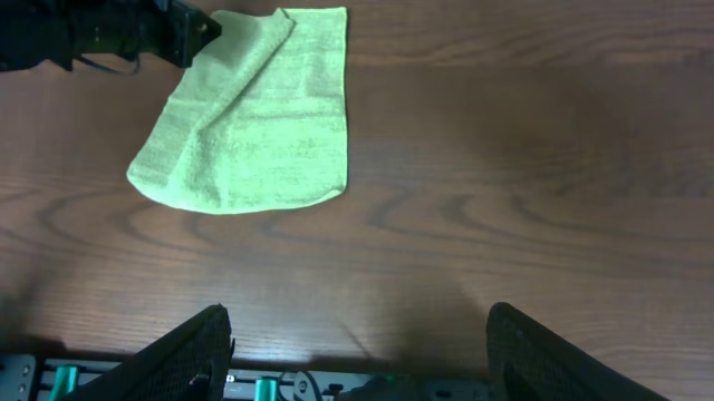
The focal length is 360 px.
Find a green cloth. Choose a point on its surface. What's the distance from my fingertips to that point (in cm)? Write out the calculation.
Where the fingertips would meet: pixel (353, 331), depth ≈ 9.5 cm
Green cloth: pixel (243, 152), depth ≈ 47.7 cm
Ahead = object depth - fingertip depth = 47.7 - 9.5 = 38.2 cm
Right of the fingertips ≈ -14.5 cm
Down from the fingertips ≈ -9.7 cm
Total distance = √(ahead² + right² + down²) = √(38.2² + (-14.5)² + (-9.7)²) = 42.0 cm
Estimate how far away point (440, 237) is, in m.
0.43
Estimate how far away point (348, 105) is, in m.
0.48
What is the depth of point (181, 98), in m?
0.50
